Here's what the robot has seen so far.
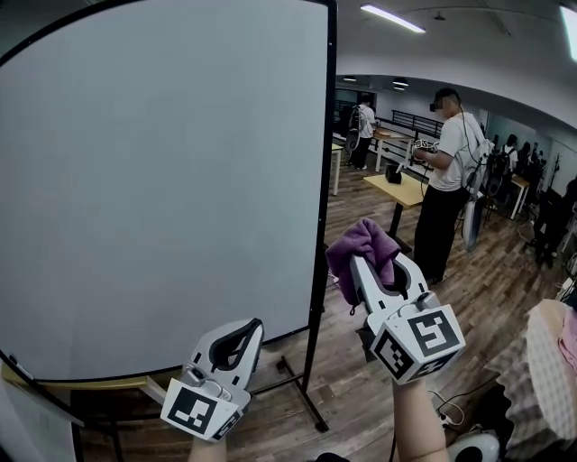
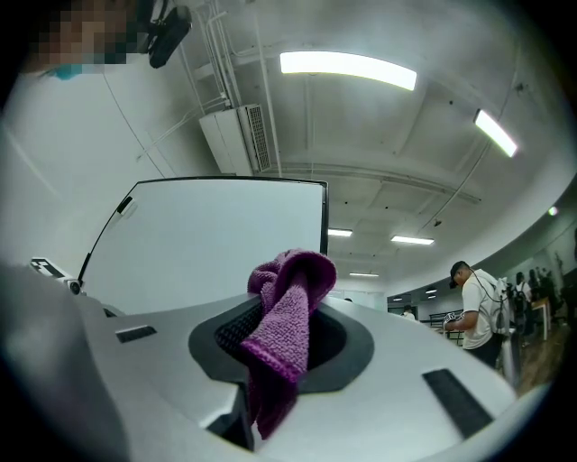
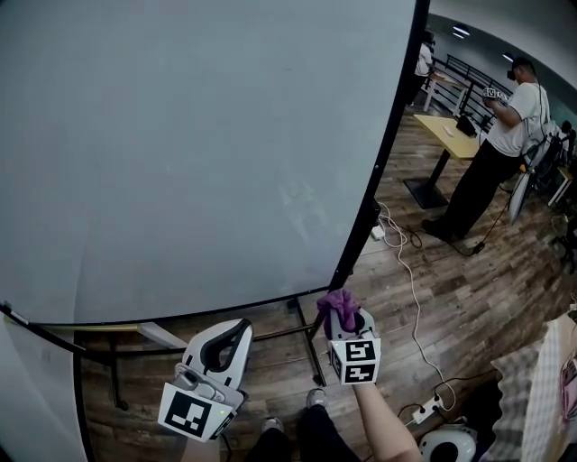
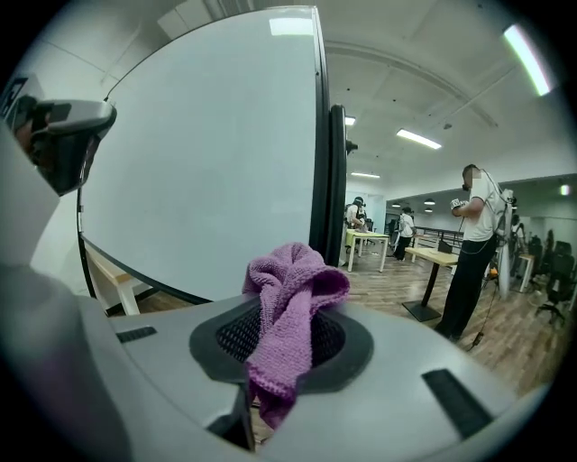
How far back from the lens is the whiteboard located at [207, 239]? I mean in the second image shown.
37cm
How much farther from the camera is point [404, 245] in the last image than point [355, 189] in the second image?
41cm
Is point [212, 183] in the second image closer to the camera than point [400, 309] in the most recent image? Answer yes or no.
yes
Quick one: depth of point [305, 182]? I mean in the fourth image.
18cm
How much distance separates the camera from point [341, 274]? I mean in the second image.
526cm
